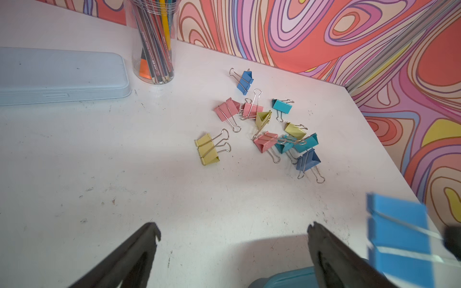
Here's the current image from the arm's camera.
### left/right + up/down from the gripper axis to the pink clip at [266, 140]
right by 8.1 centimetres and down by 7.6 centimetres

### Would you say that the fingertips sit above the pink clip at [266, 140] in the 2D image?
no

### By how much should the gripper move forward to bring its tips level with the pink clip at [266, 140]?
26.5 centimetres

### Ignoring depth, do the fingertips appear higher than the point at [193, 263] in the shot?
yes

